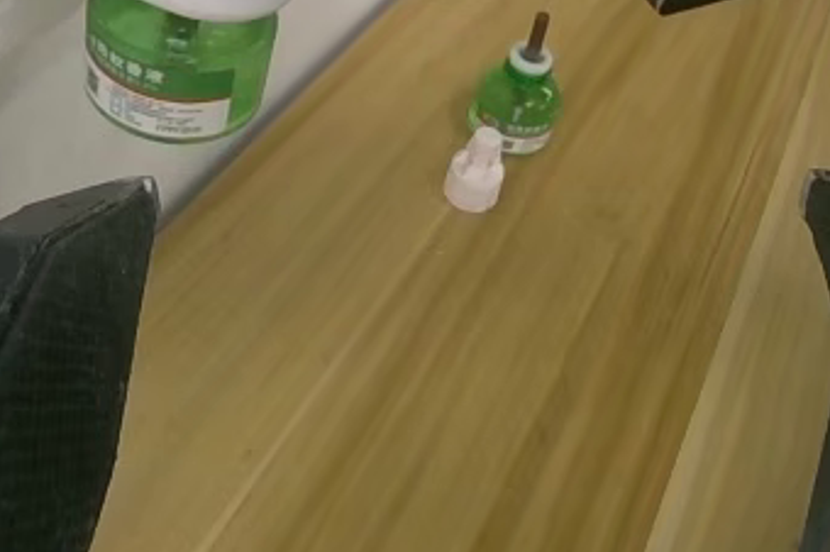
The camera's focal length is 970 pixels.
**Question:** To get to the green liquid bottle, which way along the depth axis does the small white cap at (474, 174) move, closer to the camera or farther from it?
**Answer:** Closer

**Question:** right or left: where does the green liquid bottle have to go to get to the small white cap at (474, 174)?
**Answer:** Right

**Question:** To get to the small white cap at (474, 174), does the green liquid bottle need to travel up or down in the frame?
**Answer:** Down

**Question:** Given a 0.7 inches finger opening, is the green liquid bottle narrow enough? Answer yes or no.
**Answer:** No

